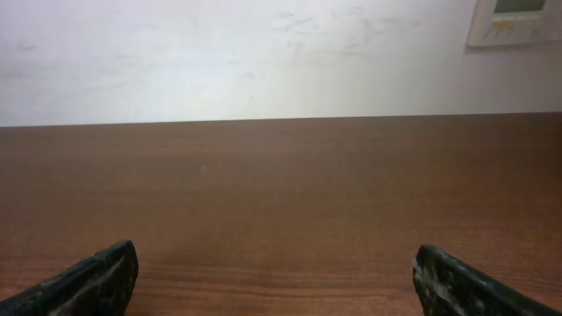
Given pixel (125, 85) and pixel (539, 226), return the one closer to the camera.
Pixel (539, 226)
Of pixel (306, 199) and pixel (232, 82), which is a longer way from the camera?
Pixel (232, 82)
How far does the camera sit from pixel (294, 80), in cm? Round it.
59 centimetres
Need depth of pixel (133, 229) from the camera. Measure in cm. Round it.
35 centimetres
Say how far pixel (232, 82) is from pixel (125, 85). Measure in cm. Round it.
23 centimetres
